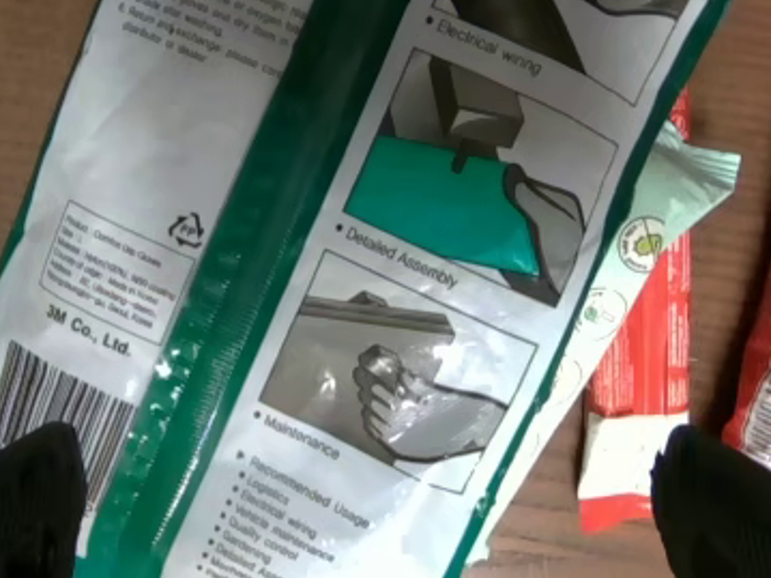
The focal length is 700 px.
The barcode located at (41, 396), relative to the gripper: left side or right side? Answer: Left
Quick one: depth of the barcode located at (41, 396) in mm? Answer: About 161 millimetres
